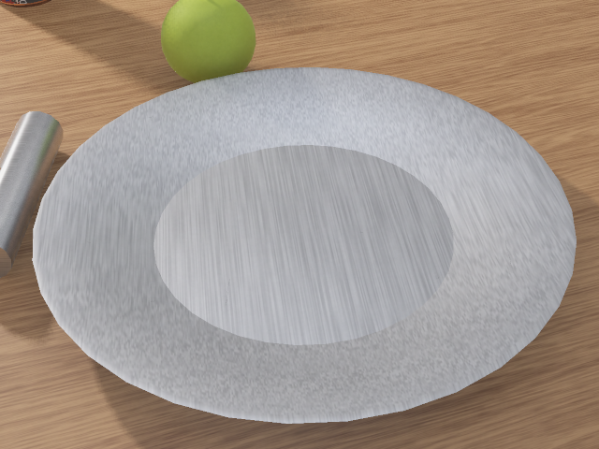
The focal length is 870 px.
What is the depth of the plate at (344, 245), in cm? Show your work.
Physical size ~ 25.9 cm
Endpoints: (33, 245), (576, 245)
Size in pixels = 576 - 33 = 543 px
Distance = focal length * physical size / size in pixels = 870 * 25.9 / 543 = 41.5 cm
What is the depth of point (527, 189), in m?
0.45
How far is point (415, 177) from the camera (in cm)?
48.3
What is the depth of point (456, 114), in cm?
50.2
